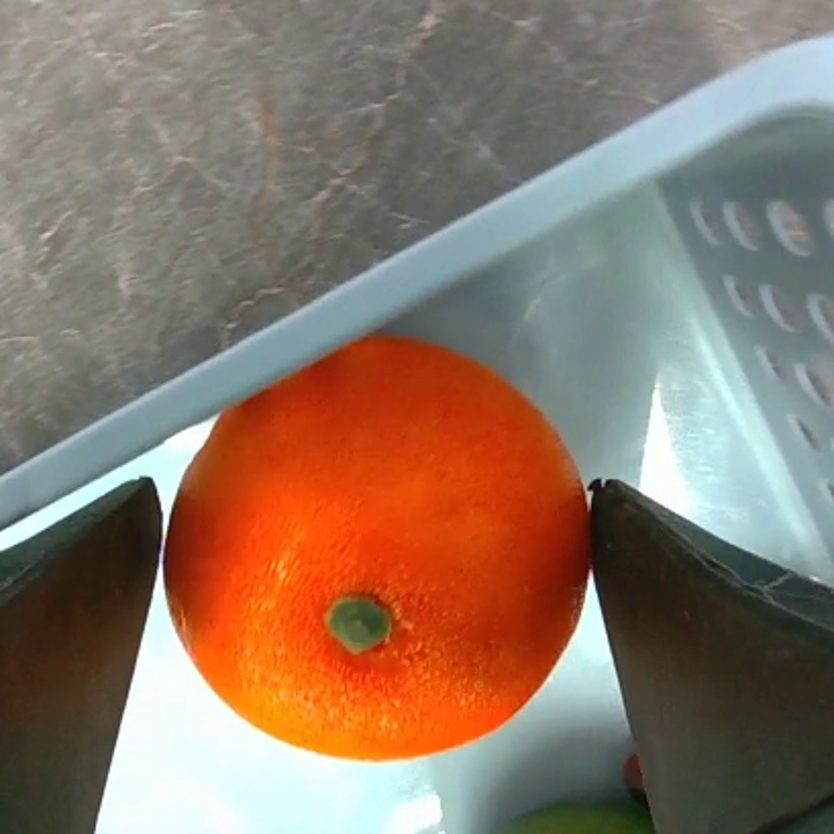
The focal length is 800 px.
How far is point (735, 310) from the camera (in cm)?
15.0
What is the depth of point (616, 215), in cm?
16.1
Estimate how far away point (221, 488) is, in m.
0.12
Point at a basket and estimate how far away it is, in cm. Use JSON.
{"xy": [759, 300], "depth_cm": 13.6}
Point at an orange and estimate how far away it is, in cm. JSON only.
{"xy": [378, 545], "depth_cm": 11.5}
